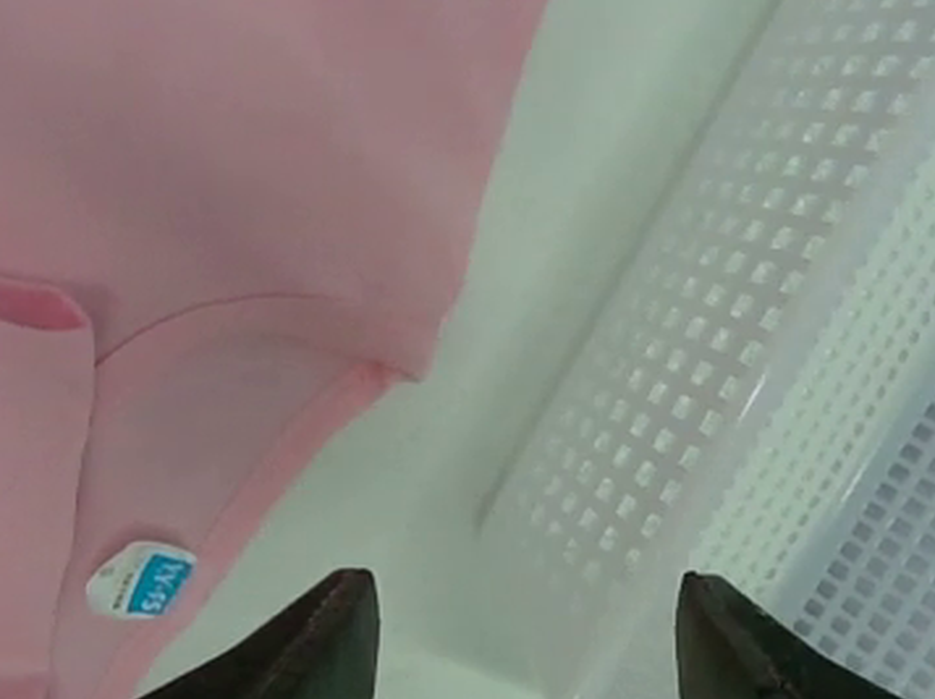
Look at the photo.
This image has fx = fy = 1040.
the pink cloth at (98, 121) lateral displacement ... 3.9 inches to the left.
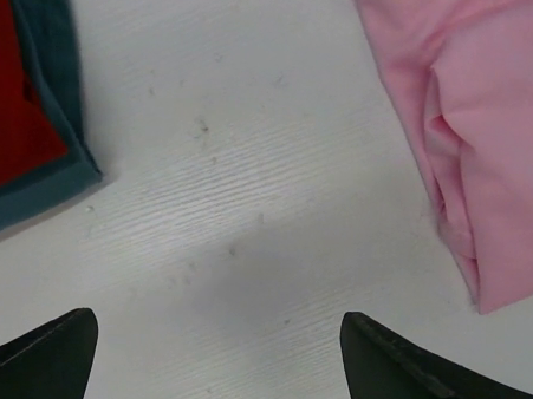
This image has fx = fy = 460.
the pink cloth at (498, 64) lateral displacement ... 6.2 inches to the right.
